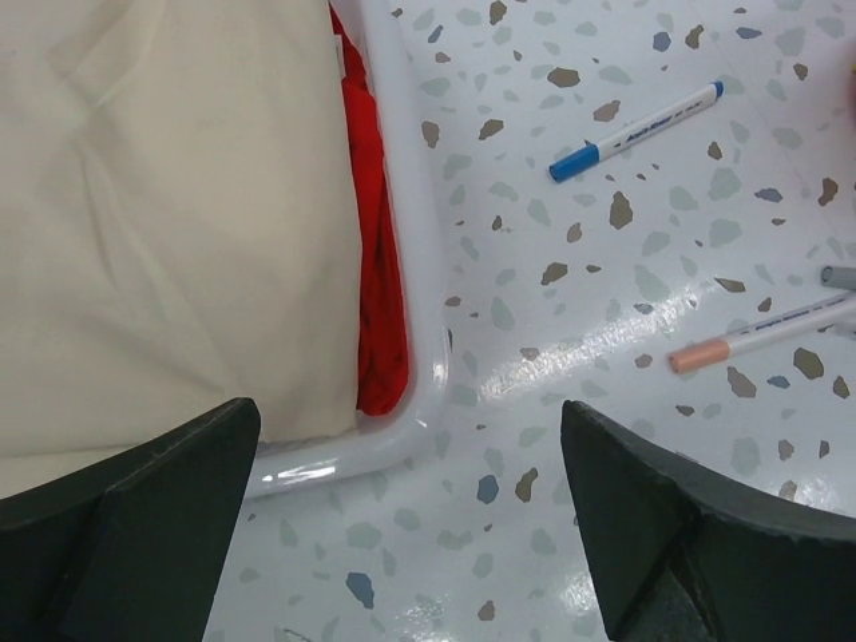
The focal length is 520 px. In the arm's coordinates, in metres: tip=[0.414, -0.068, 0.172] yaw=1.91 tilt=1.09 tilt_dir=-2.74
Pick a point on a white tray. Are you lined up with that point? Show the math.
White tray: pixel (384, 442)
Spot straight below the gripper: (430, 424)
Offset right in the image ≈ -0.018 m
Offset up in the image ≈ -0.008 m
Image right, in the arm's axes = (cos(yaw), sin(yaw)) = (cos(1.91), sin(1.91)) = (-0.333, 0.943)
Image up, in the arm's axes = (-sin(yaw), cos(yaw)) = (-0.943, -0.333)
Move = offset right × image right + offset up × image up = -0.018 × (-0.333, 0.943) + (-0.008) × (-0.943, -0.333) = (0.014, -0.014) m
New position = tip + move = (0.414, -0.068) + (0.014, -0.014) = (0.428, -0.082) m
Distance to move = √(0.014² + (-0.014)²) = 0.01980 m
Lined up (within 0.02 m)? 0.01980 < 0.02, so yes
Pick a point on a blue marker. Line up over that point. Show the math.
Blue marker: pixel (639, 130)
Spot straight below the gripper: (430, 424)
Offset right in the image ≈ 0.123 m
Offset up in the image ≈ 0.187 m
Image right, in the arm's axes = (cos(yaw), sin(yaw)) = (cos(1.91), sin(1.91)) = (-0.333, 0.943)
Image up, in the arm's axes = (-sin(yaw), cos(yaw)) = (-0.943, -0.333)
Move = offset right × image right + offset up × image up = 0.123 × (-0.333, 0.943) + 0.187 × (-0.943, -0.333) = (-0.217, 0.054) m
New position = tip + move = (0.414, -0.068) + (-0.217, 0.054) = (0.197, -0.014) m
Distance to move = √((-0.217)² + 0.054²) = 0.224 m
Already lined up (within 0.02 m)? 0.224 ≥ 0.02, so no
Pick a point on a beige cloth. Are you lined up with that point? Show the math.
Beige cloth: pixel (179, 226)
Spot straight below the gripper: (430, 424)
Offset right in the image ≈ -0.090 m
Offset up in the image ≈ 0.070 m
Image right, in the arm's axes = (cos(yaw), sin(yaw)) = (cos(1.91), sin(1.91)) = (-0.333, 0.943)
Image up, in the arm's axes = (-sin(yaw), cos(yaw)) = (-0.943, -0.333)
Move = offset right × image right + offset up × image up = -0.090 × (-0.333, 0.943) + 0.070 × (-0.943, -0.333) = (-0.036, -0.108) m
New position = tip + move = (0.414, -0.068) + (-0.036, -0.108) = (0.378, -0.176) m
Distance to move = √((-0.036)² + (-0.108)²) = 0.114 m
Lined up (within 0.02 m)? 0.114 ≥ 0.02, so no
